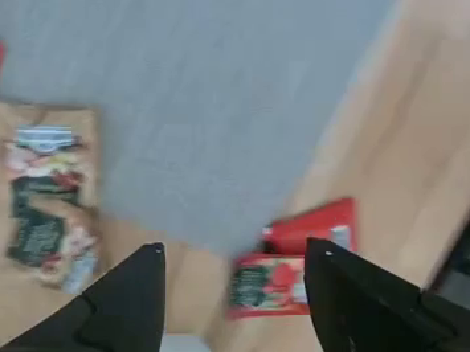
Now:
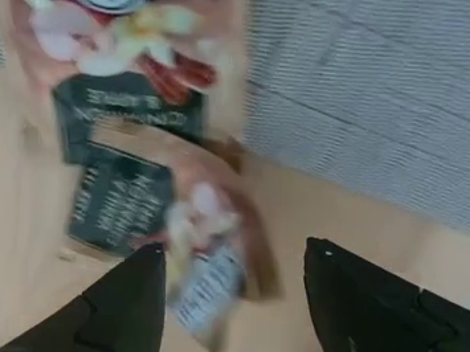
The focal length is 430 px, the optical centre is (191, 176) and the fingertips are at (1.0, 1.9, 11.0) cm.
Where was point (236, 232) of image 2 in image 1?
[95, 245]
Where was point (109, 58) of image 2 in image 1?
[39, 170]
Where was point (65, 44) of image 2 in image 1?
[21, 164]
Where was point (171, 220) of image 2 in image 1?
[63, 244]
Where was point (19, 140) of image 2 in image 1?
out of view
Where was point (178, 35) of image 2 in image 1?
[70, 162]
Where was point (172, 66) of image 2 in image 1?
[67, 174]
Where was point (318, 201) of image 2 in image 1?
[130, 235]
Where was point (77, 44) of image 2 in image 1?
[26, 164]
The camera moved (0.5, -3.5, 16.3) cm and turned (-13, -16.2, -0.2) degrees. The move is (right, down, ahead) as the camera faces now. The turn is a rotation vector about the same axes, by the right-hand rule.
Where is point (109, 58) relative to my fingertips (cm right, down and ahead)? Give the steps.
Same point in image 1: (39, 170)
Lens distortion: small
With the camera's turn undone = (39, 170) rotated by (13, 16.2, 0.2) degrees = (165, 73)
Parallax in x = 165 - 109 = 56 px
Pixels from centre = 165 - 191 = -26 px
Depth = (focal length * move right - pixels from centre * move ahead) / parallax = (430 * 0.5 - (-26) * 16.3) / 56 = (215 - (-423.8)) / 56 = 638.8 / 56 = 11.4 cm
Right of the camera = (x - centre x) * depth / focal length = (109 - 191) * 11.4 / 430 = -2.2 cm
Down from the camera = (y - centre y) * depth / focal length = (58 - 176) * 11.4 / 430 = -3.1 cm
From the fingertips = (right, down, depth) - fingertips = (-2.2, -3.1, 11.4) - (1.0, 1.9, 11.0) = (-3.2, -5.0, 0.4) cm
Is that point where the fingertips would close? no
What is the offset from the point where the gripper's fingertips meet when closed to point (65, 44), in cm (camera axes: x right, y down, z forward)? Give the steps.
Same point in image 1: (21, 164)
Lens distortion: small
With the camera's turn undone = (21, 164) rotated by (13, 16.2, 0.2) degrees = (148, 67)
Parallax in x = 148 - 65 = 83 px
Pixels from centre = 148 - 191 = -43 px
Depth = (focal length * move right - pixels from centre * move ahead) / parallax = (430 * 0.5 - (-43) * 16.3) / 83 = (215 - (-700.9)) / 83 = 915.9 / 83 = 11.0 cm
Right of the camera = (x - centre x) * depth / focal length = (65 - 191) * 11.0 / 430 = -3.2 cm
Down from the camera = (y - centre y) * depth / focal length = (44 - 176) * 11.0 / 430 = -3.4 cm
From the fingertips = (right, down, depth) - fingertips = (-3.2, -3.4, 11.0) - (1.0, 1.9, 11.0) = (-4.2, -5.3, 0.0) cm
Is that point where the fingertips would close? no
